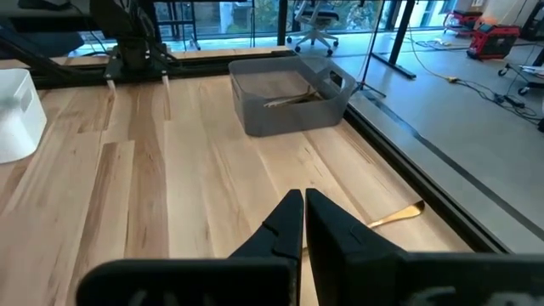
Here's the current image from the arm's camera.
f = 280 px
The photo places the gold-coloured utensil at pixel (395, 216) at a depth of 34.0 cm.
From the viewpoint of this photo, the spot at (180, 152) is 41.4 cm away.
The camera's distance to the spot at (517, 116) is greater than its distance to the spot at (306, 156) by 200.5 cm.
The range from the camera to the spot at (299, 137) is 46.3 cm.
